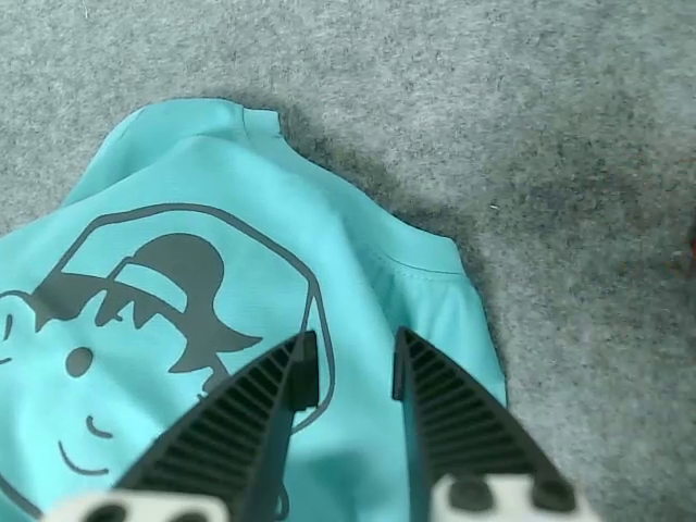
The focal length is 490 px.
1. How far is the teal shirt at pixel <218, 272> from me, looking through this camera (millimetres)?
about 190 millimetres
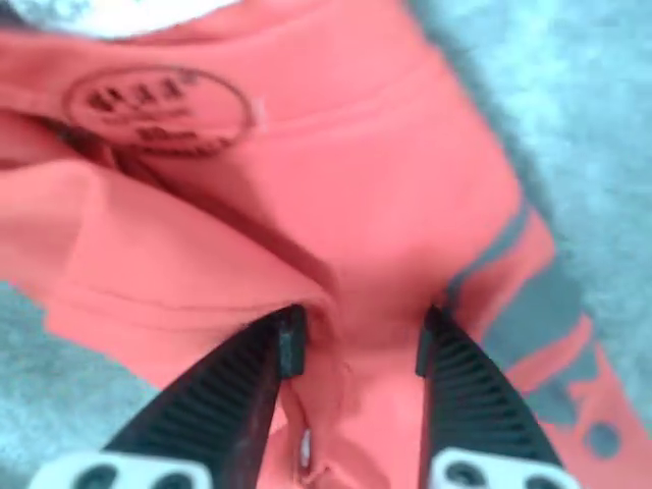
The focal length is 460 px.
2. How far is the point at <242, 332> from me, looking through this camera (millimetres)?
about 114 millimetres
